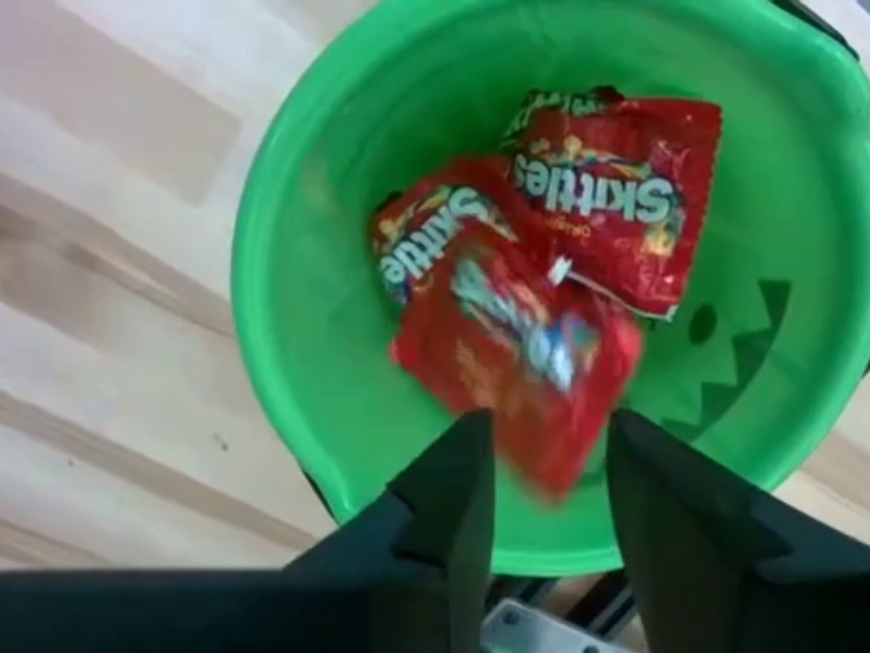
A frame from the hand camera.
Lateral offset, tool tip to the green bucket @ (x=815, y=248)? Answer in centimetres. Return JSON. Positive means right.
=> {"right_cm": 7.8}
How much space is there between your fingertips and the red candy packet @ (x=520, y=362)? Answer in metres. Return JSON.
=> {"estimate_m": 0.087}
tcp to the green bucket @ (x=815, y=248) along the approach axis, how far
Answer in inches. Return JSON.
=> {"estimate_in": 3.1}
